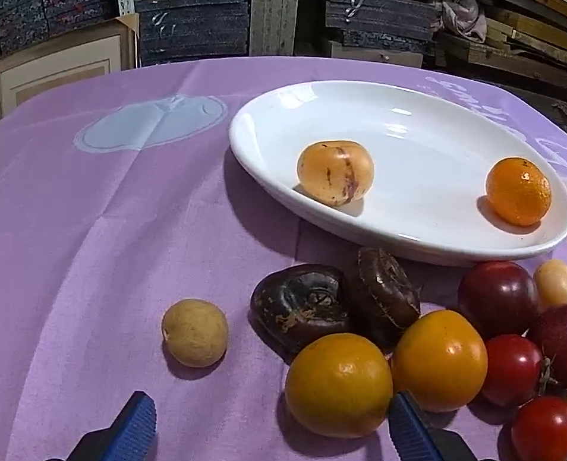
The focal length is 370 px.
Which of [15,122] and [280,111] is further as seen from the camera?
[15,122]

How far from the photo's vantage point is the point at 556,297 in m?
0.148

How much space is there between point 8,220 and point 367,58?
1277 mm

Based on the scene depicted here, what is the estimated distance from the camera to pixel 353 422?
0.339ft

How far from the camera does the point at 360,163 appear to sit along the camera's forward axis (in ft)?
0.643

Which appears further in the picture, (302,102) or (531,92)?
(531,92)

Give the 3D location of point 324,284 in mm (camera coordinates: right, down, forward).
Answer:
(17, 22, 150)

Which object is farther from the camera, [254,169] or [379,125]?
[379,125]

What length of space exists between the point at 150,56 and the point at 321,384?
1.381 meters

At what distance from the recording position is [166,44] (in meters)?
1.167

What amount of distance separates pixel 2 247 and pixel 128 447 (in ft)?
0.674

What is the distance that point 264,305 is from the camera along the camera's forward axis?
14.6 cm

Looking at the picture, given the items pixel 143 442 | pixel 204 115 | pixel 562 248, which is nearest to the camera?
pixel 143 442

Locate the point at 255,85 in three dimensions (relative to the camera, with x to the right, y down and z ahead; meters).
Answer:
(-0.035, -0.193, 0.454)

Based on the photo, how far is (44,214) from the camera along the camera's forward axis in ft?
0.759

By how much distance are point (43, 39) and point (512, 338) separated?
1.645 m

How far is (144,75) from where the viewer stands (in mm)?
536

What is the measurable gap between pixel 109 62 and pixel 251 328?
49.71 inches

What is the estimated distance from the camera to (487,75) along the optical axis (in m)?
1.163

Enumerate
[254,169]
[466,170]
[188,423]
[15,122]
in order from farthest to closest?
[15,122] > [466,170] > [254,169] > [188,423]

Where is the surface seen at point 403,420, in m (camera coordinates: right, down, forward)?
(0.037, 0.055, 0.094)

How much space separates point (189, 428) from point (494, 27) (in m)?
1.608

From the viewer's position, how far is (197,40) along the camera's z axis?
3.857 feet
